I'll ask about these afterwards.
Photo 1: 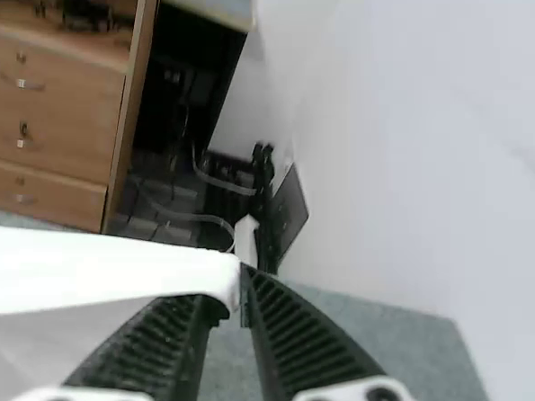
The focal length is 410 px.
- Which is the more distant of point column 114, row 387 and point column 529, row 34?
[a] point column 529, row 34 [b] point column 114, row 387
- [a]
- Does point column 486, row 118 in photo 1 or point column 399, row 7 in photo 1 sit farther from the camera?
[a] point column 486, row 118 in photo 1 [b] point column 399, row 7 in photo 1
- [b]
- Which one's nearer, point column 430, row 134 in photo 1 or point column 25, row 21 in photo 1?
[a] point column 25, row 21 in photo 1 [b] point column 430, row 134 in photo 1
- [b]
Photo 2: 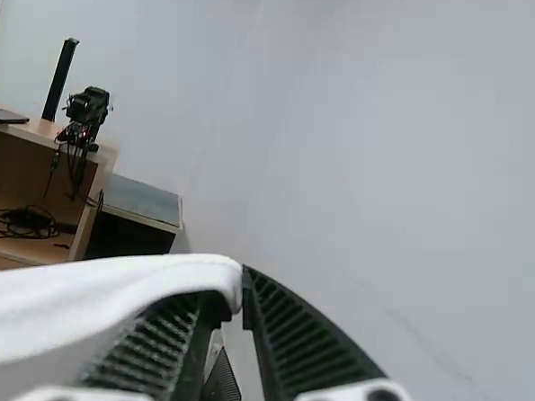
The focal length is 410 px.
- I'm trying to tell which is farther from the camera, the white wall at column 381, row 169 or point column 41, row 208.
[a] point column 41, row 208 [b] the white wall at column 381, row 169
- [a]
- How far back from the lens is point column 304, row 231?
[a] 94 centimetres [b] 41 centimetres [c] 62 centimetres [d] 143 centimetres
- [a]
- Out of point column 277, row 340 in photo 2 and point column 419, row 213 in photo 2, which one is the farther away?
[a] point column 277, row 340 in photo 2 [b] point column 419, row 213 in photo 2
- [b]
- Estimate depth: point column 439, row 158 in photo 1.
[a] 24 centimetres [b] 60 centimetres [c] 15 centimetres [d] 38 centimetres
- [b]
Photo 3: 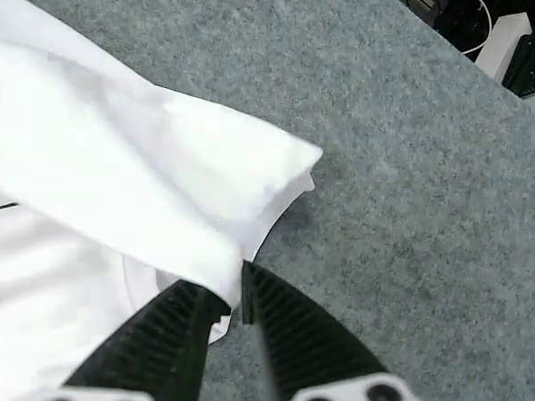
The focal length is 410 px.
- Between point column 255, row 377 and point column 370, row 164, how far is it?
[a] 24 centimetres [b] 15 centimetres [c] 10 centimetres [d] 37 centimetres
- [b]
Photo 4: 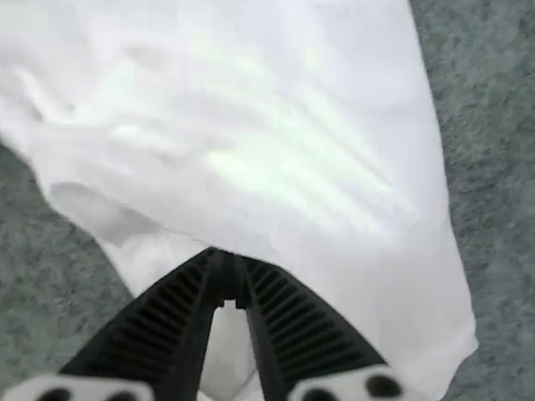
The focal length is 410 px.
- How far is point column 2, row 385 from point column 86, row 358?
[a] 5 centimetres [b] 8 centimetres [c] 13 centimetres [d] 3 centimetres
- [c]
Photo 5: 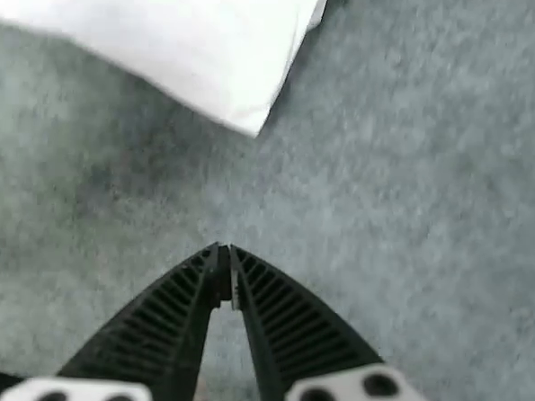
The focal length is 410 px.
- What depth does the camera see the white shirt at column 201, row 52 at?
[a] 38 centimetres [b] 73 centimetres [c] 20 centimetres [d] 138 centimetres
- [c]
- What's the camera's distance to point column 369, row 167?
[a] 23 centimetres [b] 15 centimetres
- [a]
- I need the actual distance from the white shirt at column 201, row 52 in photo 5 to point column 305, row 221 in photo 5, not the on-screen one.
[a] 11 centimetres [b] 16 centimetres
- [a]
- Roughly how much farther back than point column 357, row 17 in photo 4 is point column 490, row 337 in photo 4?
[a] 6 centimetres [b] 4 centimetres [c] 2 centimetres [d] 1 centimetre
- [a]
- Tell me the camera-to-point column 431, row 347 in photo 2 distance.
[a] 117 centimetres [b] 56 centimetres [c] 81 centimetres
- [b]
